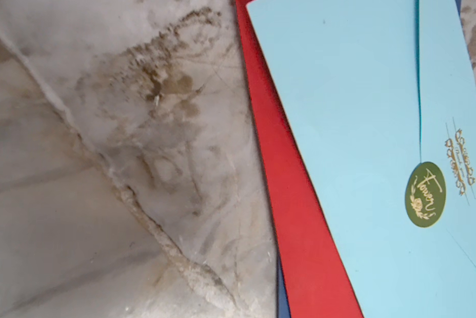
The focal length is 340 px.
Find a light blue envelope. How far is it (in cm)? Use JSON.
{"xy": [360, 37], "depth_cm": 15.8}
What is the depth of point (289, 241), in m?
0.152
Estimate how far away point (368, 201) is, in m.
0.166
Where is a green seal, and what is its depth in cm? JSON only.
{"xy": [425, 195], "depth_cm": 18.2}
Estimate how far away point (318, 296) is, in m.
0.161
